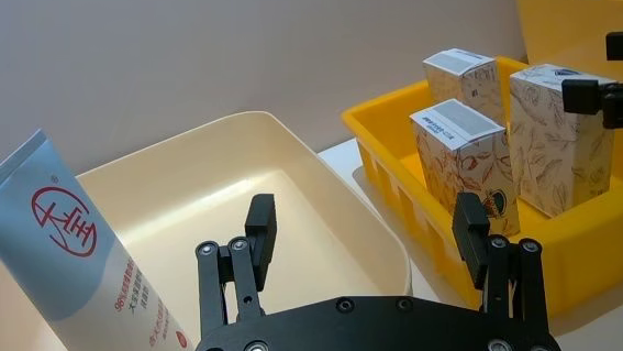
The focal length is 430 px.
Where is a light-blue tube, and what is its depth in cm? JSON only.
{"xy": [76, 256], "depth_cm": 19.4}
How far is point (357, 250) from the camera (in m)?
0.313
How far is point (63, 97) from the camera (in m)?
0.401
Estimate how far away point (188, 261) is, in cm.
38.5
